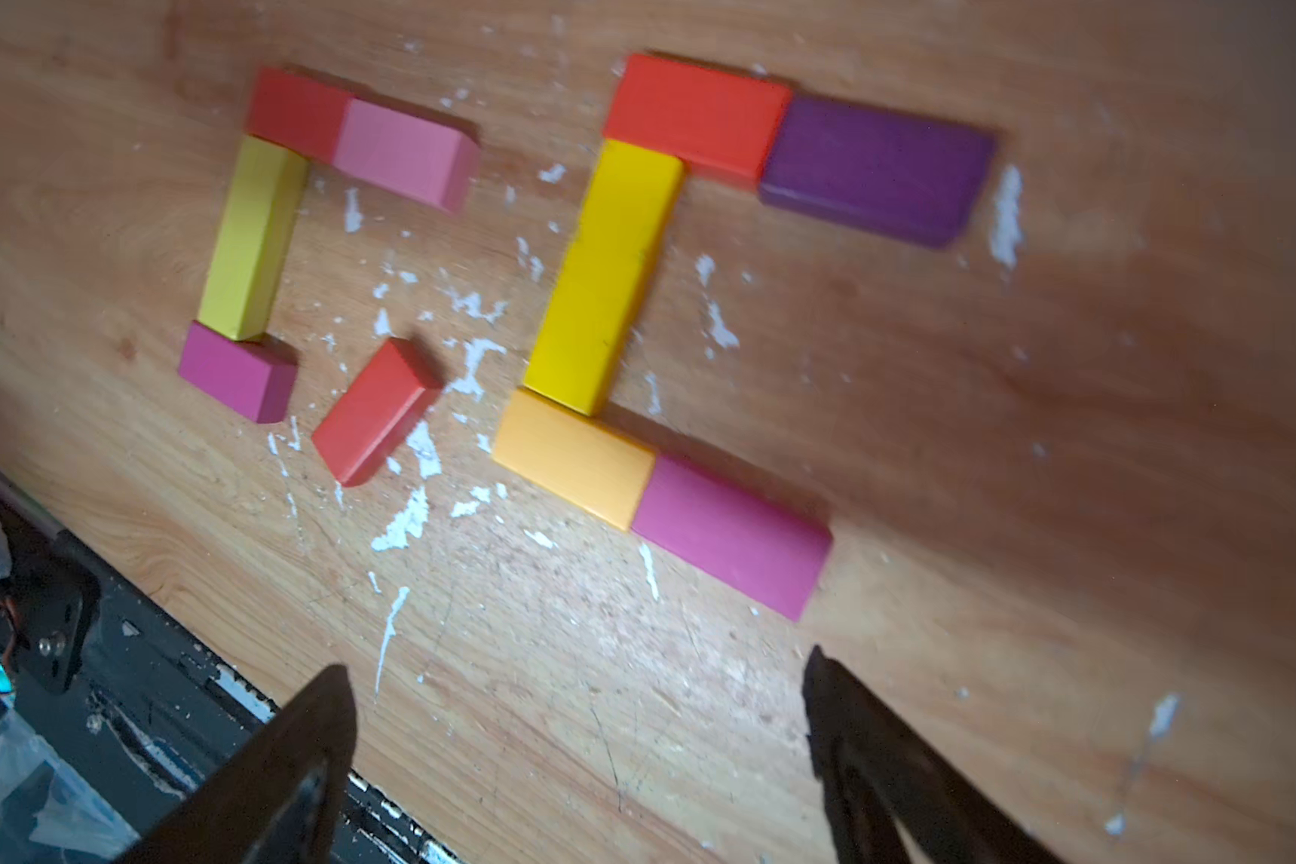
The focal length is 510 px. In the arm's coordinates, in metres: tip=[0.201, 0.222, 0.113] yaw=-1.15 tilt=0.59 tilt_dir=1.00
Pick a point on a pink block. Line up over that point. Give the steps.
Pink block: at (749, 541)
Going straight down, the gripper lands at: (675, 553)
Offset right in the image ≈ 0.026 m
Offset up in the image ≈ 0.010 m
Image right, in the arm's axes = (cos(yaw), sin(yaw)) = (cos(-1.15), sin(-1.15)) = (0.408, -0.913)
Image up, in the arm's axes = (-sin(yaw), cos(yaw)) = (0.913, 0.408)
Move = offset right * image right + offset up * image up = 0.026 * (0.408, -0.913) + 0.010 * (0.913, 0.408) = (0.020, -0.020) m
Target = tip + move = (0.201, 0.222) + (0.020, -0.020) = (0.221, 0.202) m
Distance to move = sqrt(0.020^2 + (-0.020)^2) = 0.028 m
Lined up before moving (within 0.02 m)? 0.028 >= 0.02, so no
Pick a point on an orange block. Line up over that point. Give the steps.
Orange block: at (688, 111)
Going straight down, the gripper lands at: (675, 553)
Offset right in the image ≈ 0.007 m
Offset up in the image ≈ 0.145 m
Image right, in the arm's axes = (cos(yaw), sin(yaw)) = (cos(-1.15), sin(-1.15)) = (0.408, -0.913)
Image up, in the arm's axes = (-sin(yaw), cos(yaw)) = (0.913, 0.408)
Move = offset right * image right + offset up * image up = 0.007 * (0.408, -0.913) + 0.145 * (0.913, 0.408) = (0.135, 0.053) m
Target = tip + move = (0.201, 0.222) + (0.135, 0.053) = (0.336, 0.275) m
Distance to move = sqrt(0.135^2 + 0.053^2) = 0.145 m
Lined up before moving (within 0.02 m)? 0.145 >= 0.02, so no
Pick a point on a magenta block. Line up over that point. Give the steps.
Magenta block: at (402, 152)
Going straight down, the gripper lands at: (675, 553)
Offset right in the image ≈ -0.112 m
Offset up in the image ≈ 0.150 m
Image right, in the arm's axes = (cos(yaw), sin(yaw)) = (cos(-1.15), sin(-1.15)) = (0.408, -0.913)
Image up, in the arm's axes = (-sin(yaw), cos(yaw)) = (0.913, 0.408)
Move = offset right * image right + offset up * image up = -0.112 * (0.408, -0.913) + 0.150 * (0.913, 0.408) = (0.091, 0.163) m
Target = tip + move = (0.201, 0.222) + (0.091, 0.163) = (0.292, 0.385) m
Distance to move = sqrt(0.091^2 + 0.163^2) = 0.187 m
Lined up before moving (within 0.02 m)? 0.187 >= 0.02, so no
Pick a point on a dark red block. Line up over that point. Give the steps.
Dark red block: at (372, 419)
Going straight down, the gripper lands at: (675, 553)
Offset right in the image ≈ -0.129 m
Offset up in the image ≈ 0.046 m
Image right, in the arm's axes = (cos(yaw), sin(yaw)) = (cos(-1.15), sin(-1.15)) = (0.408, -0.913)
Image up, in the arm's axes = (-sin(yaw), cos(yaw)) = (0.913, 0.408)
Move = offset right * image right + offset up * image up = -0.129 * (0.408, -0.913) + 0.046 * (0.913, 0.408) = (-0.011, 0.137) m
Target = tip + move = (0.201, 0.222) + (-0.011, 0.137) = (0.190, 0.359) m
Distance to move = sqrt((-0.011)^2 + 0.137^2) = 0.137 m
Lined up before moving (within 0.02 m)? 0.137 >= 0.02, so no
